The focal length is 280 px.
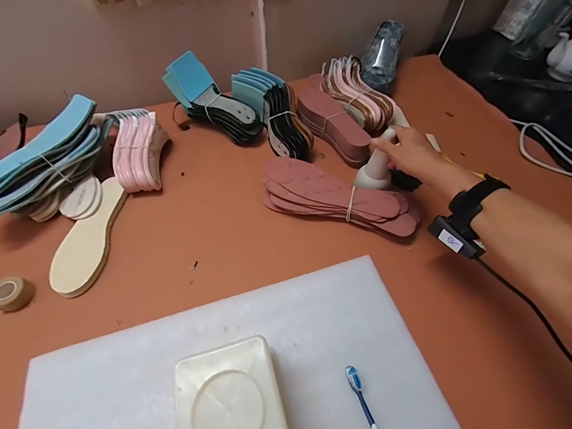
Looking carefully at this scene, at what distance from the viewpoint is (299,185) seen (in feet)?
1.757

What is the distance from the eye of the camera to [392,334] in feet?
1.326

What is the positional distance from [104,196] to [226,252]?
0.875 ft

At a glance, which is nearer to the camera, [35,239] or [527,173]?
[35,239]

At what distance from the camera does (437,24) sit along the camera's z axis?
2.617 ft

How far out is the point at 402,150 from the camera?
436mm

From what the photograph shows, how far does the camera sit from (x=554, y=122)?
2.616ft

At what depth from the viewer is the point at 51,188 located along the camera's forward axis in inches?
20.21

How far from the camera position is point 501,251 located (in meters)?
0.318

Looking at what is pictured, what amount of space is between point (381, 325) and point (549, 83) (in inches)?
32.45

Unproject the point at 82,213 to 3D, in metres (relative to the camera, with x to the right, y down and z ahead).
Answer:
(-0.370, -0.001, 0.510)

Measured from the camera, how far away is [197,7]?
683mm

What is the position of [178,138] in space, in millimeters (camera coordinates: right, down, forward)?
(-249, -177, 650)

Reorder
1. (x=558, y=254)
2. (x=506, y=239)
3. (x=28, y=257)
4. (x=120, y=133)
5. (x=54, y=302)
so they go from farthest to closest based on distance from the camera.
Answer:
(x=120, y=133) > (x=28, y=257) > (x=54, y=302) > (x=506, y=239) > (x=558, y=254)

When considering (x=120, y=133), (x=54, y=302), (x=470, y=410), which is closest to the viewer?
(x=470, y=410)

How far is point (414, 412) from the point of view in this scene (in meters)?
0.359

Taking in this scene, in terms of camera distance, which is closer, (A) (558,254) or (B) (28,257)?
(A) (558,254)

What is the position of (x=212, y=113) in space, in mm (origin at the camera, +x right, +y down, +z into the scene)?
(-164, -225, 629)

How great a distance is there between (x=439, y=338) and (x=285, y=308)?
0.814ft

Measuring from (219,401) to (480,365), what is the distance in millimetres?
379

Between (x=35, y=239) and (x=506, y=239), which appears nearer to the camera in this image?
(x=506, y=239)

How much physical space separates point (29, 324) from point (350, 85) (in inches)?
29.85

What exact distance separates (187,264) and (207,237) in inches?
2.26
